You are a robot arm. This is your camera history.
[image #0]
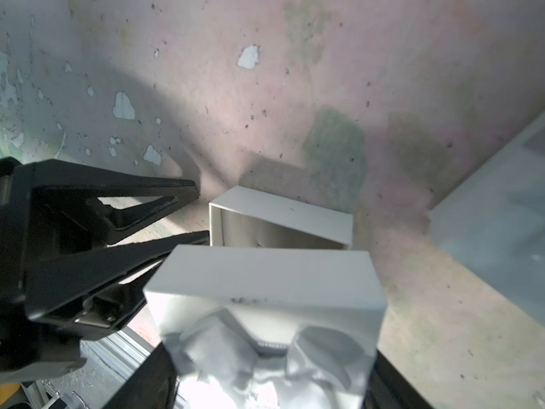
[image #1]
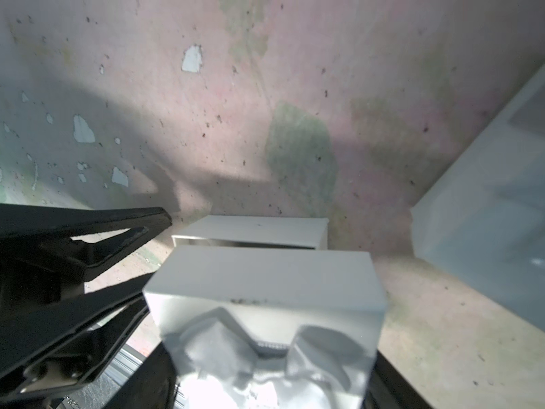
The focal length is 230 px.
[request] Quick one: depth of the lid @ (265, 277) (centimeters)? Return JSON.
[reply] {"answer_cm": 7}
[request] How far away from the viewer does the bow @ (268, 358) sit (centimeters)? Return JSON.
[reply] {"answer_cm": 7}
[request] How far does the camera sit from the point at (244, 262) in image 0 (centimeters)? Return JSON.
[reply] {"answer_cm": 7}
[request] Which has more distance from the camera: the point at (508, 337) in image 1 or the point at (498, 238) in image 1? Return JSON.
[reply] {"answer": "point at (508, 337) in image 1"}
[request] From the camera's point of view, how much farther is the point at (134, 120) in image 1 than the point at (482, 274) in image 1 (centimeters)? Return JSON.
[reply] {"answer_cm": 6}
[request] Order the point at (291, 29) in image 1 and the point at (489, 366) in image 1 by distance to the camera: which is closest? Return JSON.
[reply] {"answer": "point at (291, 29) in image 1"}
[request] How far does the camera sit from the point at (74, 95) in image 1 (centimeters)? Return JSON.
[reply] {"answer_cm": 14}
